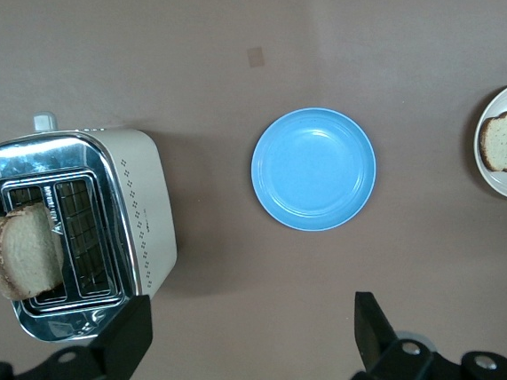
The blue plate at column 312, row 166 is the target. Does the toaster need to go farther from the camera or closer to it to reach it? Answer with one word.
Farther
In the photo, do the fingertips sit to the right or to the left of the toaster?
Right
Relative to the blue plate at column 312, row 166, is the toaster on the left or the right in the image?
Left
